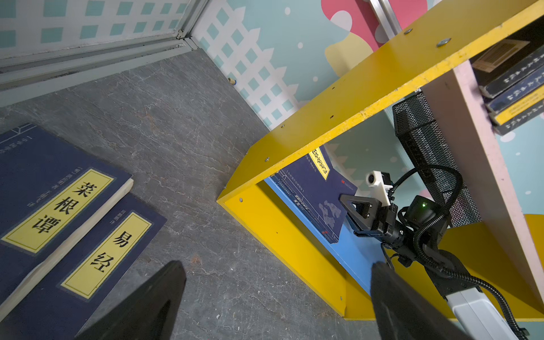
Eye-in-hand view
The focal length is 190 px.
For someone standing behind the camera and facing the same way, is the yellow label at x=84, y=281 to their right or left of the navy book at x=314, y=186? left
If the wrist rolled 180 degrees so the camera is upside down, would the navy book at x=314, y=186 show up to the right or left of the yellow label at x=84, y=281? left
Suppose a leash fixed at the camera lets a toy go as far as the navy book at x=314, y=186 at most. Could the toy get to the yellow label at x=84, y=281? yes
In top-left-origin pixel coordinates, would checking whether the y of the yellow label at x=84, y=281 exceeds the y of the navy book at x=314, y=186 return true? yes
